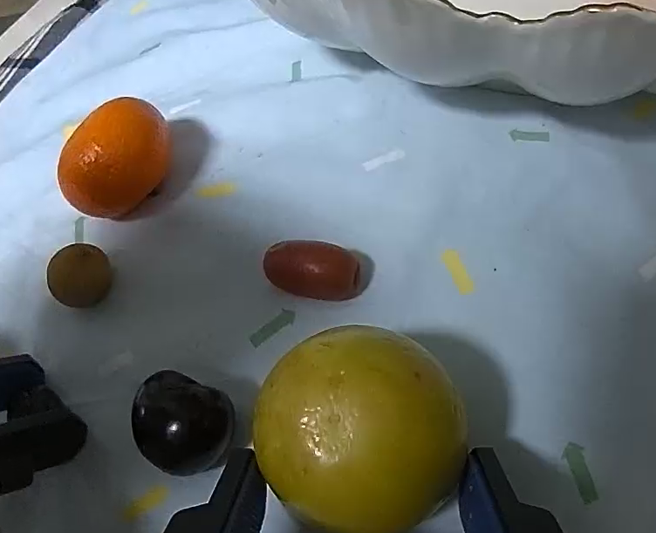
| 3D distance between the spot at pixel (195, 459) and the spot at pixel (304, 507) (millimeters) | 37 |
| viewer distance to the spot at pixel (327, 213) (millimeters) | 174 |
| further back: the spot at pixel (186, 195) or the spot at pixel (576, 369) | spot at pixel (186, 195) |
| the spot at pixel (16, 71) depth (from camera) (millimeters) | 293 |
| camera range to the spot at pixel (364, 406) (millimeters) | 97 |
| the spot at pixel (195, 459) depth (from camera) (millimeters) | 125 |
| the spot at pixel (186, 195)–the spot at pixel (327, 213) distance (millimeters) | 56 |
